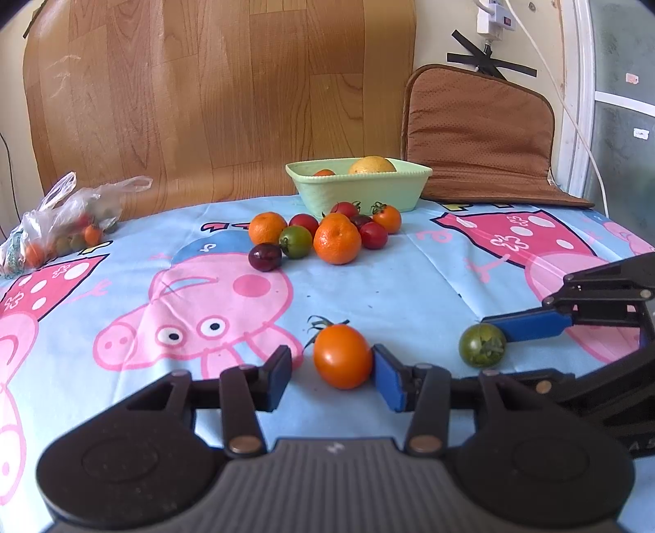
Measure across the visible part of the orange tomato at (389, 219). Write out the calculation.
Real size ≈ 3.5 cm
Opposite edges: (373, 205), (399, 227)
Size in pixels = √((399 - 373)² + (227 - 205)²) = 34 px
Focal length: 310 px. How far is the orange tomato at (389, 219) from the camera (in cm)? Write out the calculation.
Depth = focal length × real size / size in pixels = 310 × 3.5 / 34 = 31.9 cm
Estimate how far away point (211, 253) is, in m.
0.289
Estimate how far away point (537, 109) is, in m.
0.471
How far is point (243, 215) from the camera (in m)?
0.388
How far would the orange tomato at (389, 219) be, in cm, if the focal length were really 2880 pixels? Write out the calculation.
Depth = focal length × real size / size in pixels = 2880 × 3.5 / 34 = 296.5 cm
